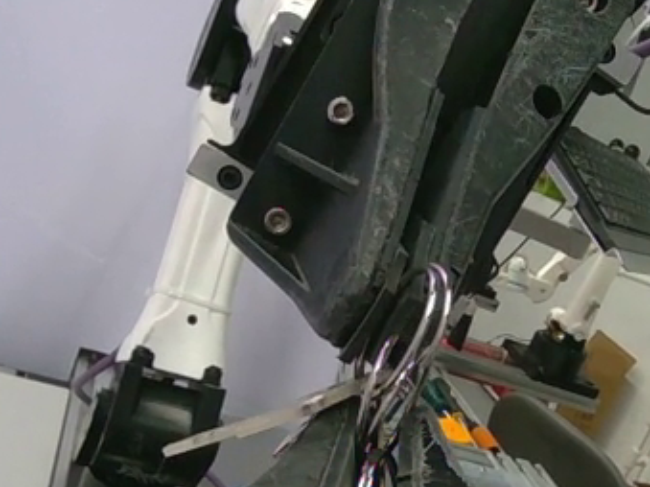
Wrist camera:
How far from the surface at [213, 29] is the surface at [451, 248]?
46.3 centimetres
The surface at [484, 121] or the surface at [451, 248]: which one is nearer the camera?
the surface at [451, 248]
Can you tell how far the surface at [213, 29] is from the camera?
57.5 centimetres
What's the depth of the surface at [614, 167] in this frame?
83.9 centimetres
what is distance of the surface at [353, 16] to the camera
19.9 centimetres
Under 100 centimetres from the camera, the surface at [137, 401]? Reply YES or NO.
YES
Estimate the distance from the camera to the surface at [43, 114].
79.3 centimetres
